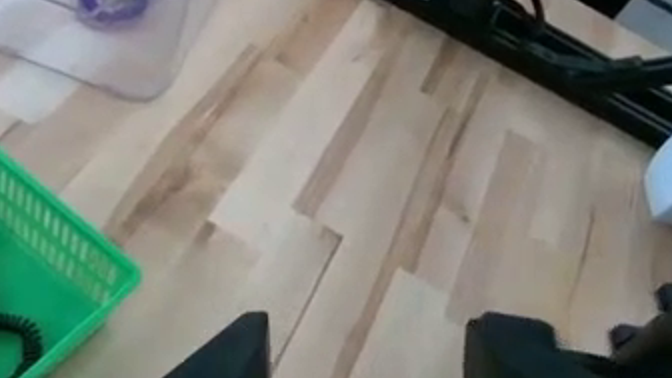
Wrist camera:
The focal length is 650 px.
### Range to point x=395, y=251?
About 47.2cm.

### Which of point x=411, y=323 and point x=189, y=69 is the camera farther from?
Point x=189, y=69.

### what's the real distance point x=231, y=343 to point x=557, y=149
About 55.5cm.

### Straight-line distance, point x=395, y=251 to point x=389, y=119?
About 13.0cm.

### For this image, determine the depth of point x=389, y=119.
About 55.0cm.

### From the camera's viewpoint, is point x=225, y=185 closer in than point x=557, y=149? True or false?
True.

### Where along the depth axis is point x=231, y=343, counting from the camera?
About 9.1cm.

